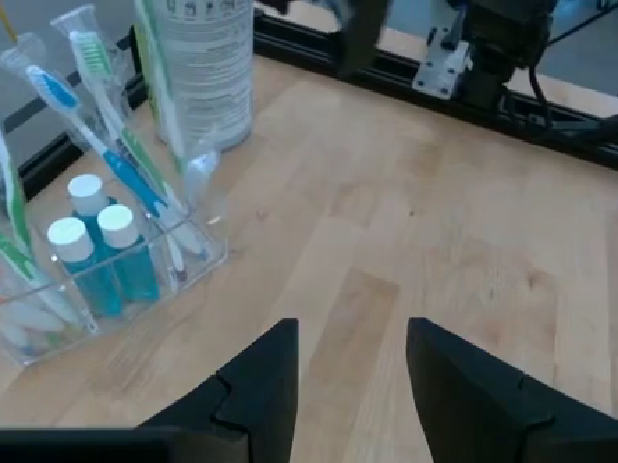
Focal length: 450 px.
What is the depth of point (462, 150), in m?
0.527
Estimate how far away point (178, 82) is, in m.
0.409
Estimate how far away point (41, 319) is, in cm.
29.9
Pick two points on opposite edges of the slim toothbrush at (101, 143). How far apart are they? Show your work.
Actual size: about 17.8 cm
Edge pixels: (29, 66), (205, 254)
Size in pixels = sqrt((205 - 29)^2 + (254 - 66)^2) = 258 px
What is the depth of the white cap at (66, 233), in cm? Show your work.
Actual size: about 2.9 cm
Edge pixels: (59, 219), (80, 260)
Size in pixels = sqrt((80 - 59)^2 + (260 - 219)^2) = 46 px
Distance from the camera = focal length * actual size / size in pixels = 450 * 2.9 / 46 = 28.4 cm
